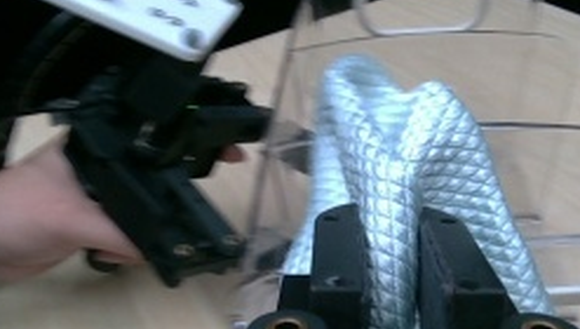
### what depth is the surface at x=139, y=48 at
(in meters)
around 0.210m

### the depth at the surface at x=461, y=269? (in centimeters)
around 7.4cm

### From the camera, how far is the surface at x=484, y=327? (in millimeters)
around 68mm

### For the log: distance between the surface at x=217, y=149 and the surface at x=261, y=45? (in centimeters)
around 31.7cm

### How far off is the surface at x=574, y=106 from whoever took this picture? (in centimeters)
around 41.3cm

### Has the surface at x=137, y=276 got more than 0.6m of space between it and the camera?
no

